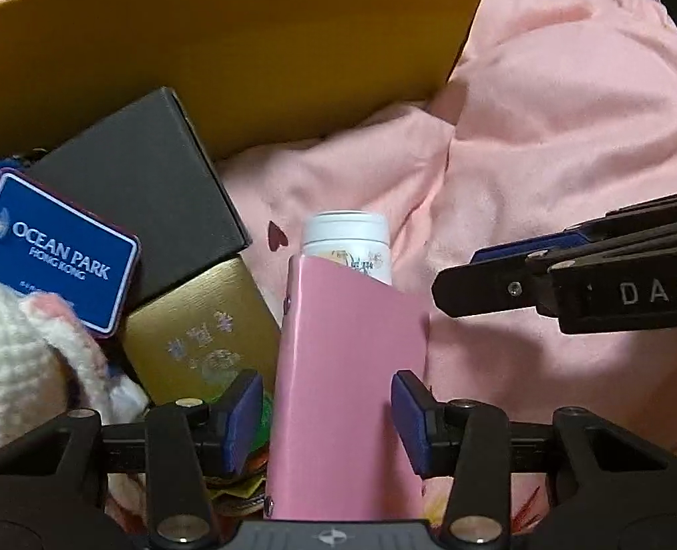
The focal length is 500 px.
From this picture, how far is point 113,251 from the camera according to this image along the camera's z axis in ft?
0.543

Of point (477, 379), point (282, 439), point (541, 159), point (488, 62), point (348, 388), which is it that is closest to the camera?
point (282, 439)

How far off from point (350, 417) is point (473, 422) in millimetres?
67

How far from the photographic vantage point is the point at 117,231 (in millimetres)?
167

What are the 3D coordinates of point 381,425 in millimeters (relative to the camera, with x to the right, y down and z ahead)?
(15, 52, 166)

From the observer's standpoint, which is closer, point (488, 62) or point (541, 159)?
point (541, 159)

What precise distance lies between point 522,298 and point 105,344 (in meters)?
0.149

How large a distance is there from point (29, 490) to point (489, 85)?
26.9 cm

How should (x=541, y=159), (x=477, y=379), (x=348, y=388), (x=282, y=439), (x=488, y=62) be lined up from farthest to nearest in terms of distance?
(x=488, y=62)
(x=541, y=159)
(x=477, y=379)
(x=348, y=388)
(x=282, y=439)

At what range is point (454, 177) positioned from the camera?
0.247m

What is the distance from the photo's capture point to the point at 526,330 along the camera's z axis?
0.186 meters

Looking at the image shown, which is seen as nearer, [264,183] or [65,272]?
[65,272]

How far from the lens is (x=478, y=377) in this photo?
7.76 inches

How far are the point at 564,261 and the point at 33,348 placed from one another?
14.8cm

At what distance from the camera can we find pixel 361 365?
0.551ft

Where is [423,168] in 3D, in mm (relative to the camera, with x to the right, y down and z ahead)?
(46, -57, 260)

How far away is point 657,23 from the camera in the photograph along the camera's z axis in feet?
1.541

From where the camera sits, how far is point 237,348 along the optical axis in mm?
187

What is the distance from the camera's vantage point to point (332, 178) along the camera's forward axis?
9.79 inches

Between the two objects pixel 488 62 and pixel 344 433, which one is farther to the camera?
pixel 488 62

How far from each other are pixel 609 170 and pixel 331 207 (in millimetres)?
139

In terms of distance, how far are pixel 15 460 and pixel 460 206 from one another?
21.0cm

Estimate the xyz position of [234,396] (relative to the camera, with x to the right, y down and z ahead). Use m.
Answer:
(-0.026, 0.030, 0.119)
